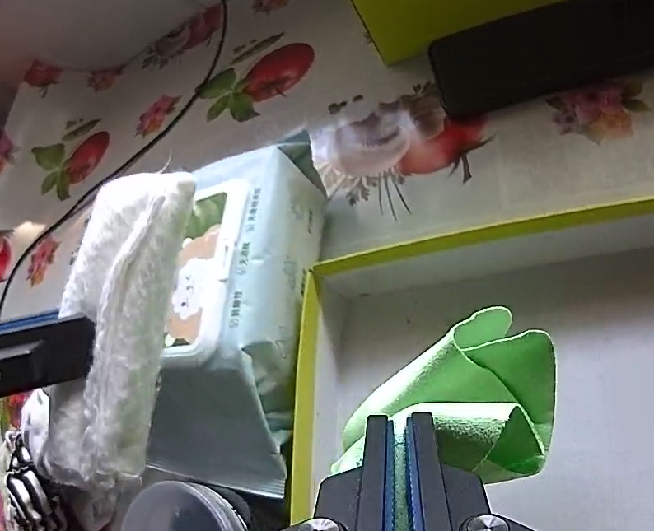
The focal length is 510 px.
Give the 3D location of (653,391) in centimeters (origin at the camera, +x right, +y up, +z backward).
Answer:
(12.9, -4.9, -16.7)

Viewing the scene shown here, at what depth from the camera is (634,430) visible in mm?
164

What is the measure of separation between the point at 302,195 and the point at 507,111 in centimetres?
12.6

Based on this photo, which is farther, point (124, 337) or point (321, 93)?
point (321, 93)

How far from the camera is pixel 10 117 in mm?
506

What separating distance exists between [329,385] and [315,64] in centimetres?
25.7

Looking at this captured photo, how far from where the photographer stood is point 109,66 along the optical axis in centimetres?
56.4

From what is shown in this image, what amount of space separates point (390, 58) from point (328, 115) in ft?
0.195

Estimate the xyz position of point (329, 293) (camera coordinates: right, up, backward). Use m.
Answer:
(0.001, -0.014, -0.245)

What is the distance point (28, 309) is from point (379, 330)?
37.3 cm

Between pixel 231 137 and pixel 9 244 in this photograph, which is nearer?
pixel 231 137

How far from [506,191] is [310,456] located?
0.161 meters

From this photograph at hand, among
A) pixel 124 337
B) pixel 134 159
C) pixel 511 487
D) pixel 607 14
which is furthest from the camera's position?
pixel 134 159

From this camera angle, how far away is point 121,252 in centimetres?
14.4

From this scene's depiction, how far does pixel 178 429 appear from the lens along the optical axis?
228 mm

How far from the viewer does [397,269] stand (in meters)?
0.231

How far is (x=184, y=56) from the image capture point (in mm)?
498

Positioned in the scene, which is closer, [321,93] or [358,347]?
[358,347]

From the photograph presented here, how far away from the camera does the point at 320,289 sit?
23.9 centimetres

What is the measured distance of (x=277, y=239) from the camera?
0.235 meters

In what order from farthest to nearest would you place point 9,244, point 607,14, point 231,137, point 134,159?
point 9,244 > point 134,159 > point 231,137 > point 607,14

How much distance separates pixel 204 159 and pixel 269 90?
75 millimetres

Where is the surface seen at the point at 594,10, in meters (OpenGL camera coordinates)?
(0.164, 0.168, -0.262)
